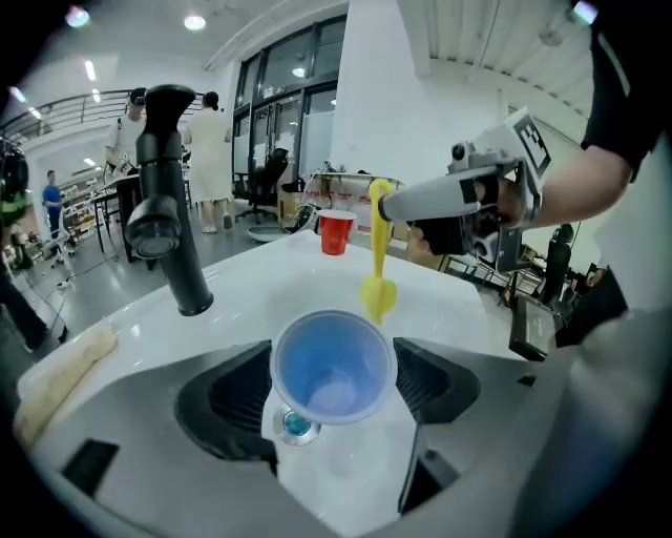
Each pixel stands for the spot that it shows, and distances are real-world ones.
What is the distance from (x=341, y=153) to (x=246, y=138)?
325.3 centimetres

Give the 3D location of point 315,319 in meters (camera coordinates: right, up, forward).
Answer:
(-0.012, -0.034, 0.097)

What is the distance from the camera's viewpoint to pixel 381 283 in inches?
5.88

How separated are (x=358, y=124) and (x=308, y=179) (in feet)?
3.762

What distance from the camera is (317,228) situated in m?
1.800

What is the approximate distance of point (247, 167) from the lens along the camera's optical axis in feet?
11.930

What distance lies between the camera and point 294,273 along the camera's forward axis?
0.252 m

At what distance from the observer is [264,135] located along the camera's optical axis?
2.991m

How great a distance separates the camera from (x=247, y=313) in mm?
171

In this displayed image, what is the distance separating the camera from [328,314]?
0.098m

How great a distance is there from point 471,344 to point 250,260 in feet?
1.182

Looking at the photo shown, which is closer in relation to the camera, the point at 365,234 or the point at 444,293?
the point at 444,293

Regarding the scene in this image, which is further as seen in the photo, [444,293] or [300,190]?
[300,190]

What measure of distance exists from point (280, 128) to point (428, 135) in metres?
3.021

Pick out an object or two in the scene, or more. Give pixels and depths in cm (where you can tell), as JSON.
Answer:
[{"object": "yellow brush", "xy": [377, 278], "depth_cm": 15.3}, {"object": "blue cup", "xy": [334, 366]}]

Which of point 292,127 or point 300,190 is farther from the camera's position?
point 292,127

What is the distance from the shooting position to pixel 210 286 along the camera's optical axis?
0.186 m

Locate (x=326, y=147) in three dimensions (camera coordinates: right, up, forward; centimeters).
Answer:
(-14.3, 222.1, 256.8)
